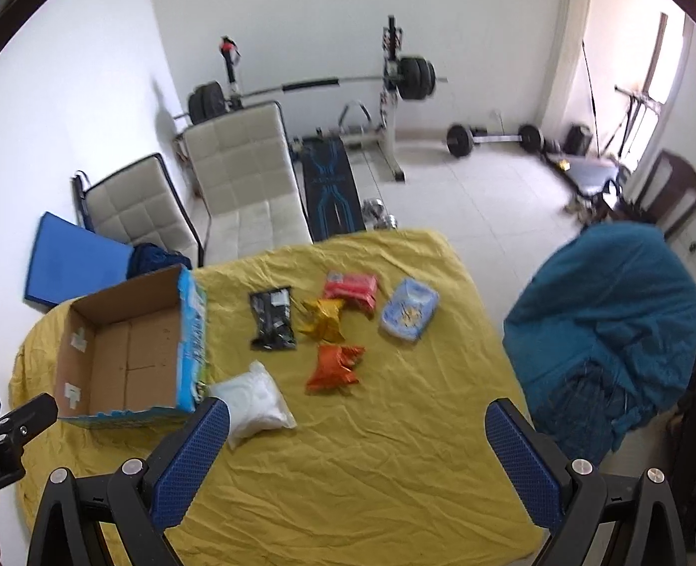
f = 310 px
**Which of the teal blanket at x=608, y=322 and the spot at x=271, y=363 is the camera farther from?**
The teal blanket at x=608, y=322.

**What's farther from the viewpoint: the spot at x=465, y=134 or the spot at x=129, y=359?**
The spot at x=465, y=134.

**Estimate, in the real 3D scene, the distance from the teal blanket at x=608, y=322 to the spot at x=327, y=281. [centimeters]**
77.4 cm.

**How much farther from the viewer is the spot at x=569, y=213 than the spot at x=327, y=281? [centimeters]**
119.9 cm.

